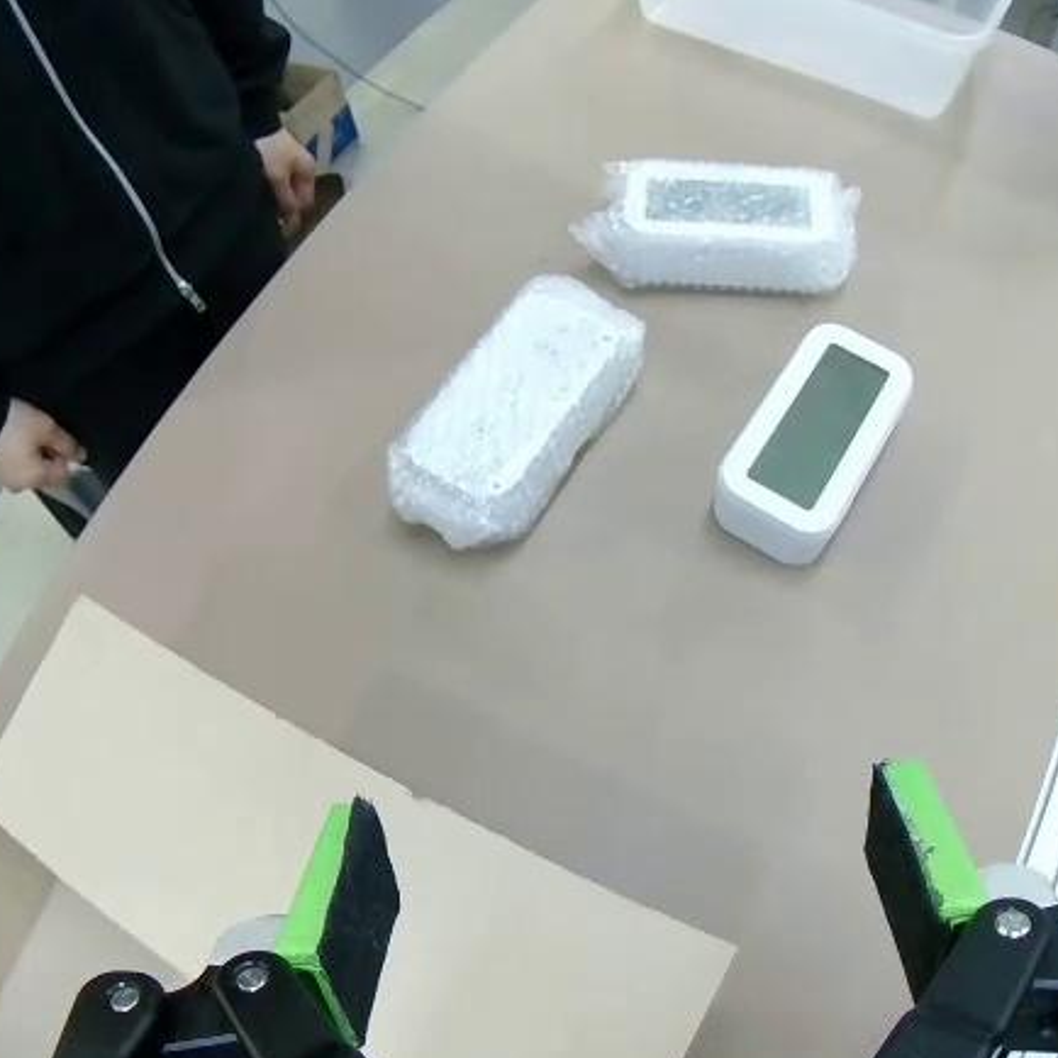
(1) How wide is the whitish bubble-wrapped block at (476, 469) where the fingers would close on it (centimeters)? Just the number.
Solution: 8.5
